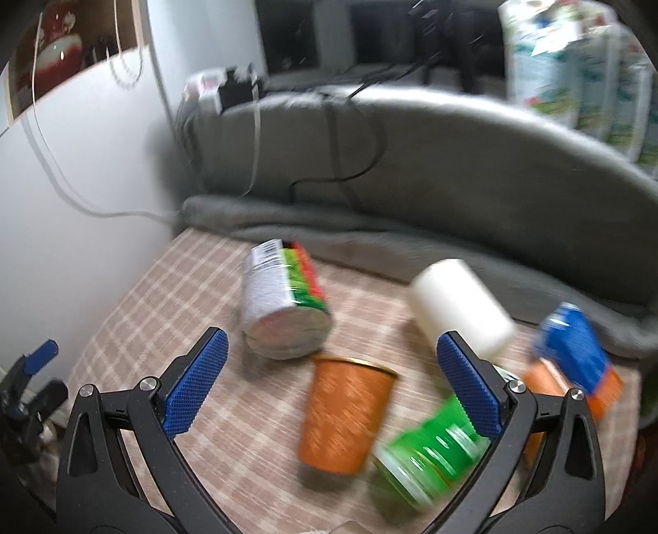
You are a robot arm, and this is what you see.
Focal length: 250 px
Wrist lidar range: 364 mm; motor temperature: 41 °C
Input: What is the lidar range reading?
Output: 364 mm.
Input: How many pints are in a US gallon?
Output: There are 8 US pints in a US gallon.
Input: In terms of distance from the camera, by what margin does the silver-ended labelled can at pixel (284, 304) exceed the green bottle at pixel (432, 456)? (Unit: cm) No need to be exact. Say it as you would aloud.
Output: Eight centimetres.
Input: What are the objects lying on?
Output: A checked cloth surface.
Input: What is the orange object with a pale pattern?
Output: It is a patterned cup.
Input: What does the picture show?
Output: A gripper with blue pads is open over a can, a cup, a white cylinder, a green container and a blue and orange item on a checked cloth, with cables behind.
